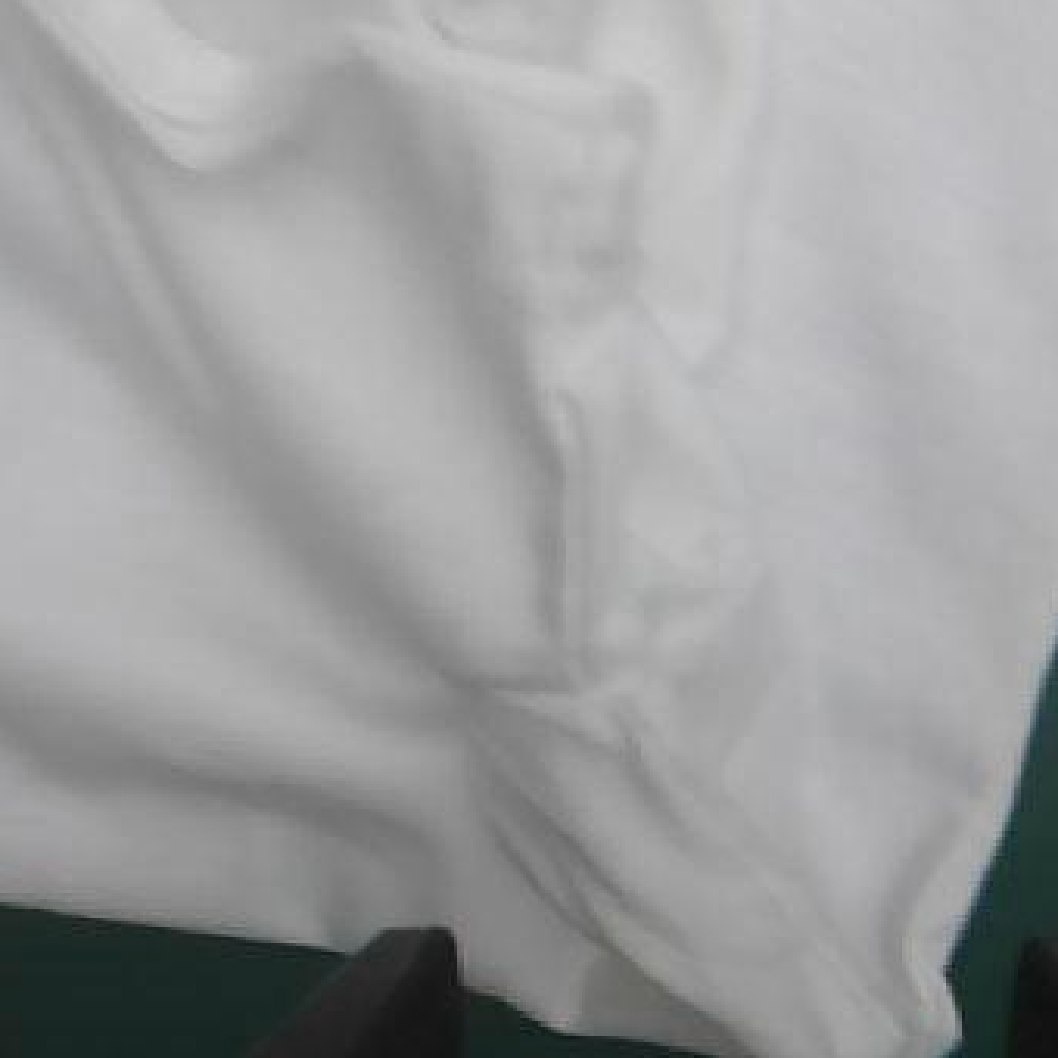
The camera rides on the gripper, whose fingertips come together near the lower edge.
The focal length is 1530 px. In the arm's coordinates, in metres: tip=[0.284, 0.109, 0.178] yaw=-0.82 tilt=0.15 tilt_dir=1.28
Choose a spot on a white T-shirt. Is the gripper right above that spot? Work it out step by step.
White T-shirt: pixel (465, 449)
Going straight down, the gripper lands at: (777, 718)
Gap right in the picture ≈ -0.044 m
Gap up in the picture ≈ 0.035 m
Picture right, in the arm's axes = (cos(yaw), sin(yaw)) = (cos(-0.82), sin(-0.82)) = (0.682, -0.731)
Picture up, in the arm's axes = (-sin(yaw), cos(yaw)) = (0.731, 0.682)
Move = gap right * picture right + gap up * picture up = -0.044 * (0.682, -0.731) + 0.035 * (0.731, 0.682) = (-0.004, 0.056) m
Goal = tip + move = (0.284, 0.109) + (-0.004, 0.056) = (0.280, 0.165) m
Length of the move = sqrt((-0.004)^2 + 0.056^2) = 0.056 m
Lined up (within 0.02 m)? 0.056 >= 0.02, so no
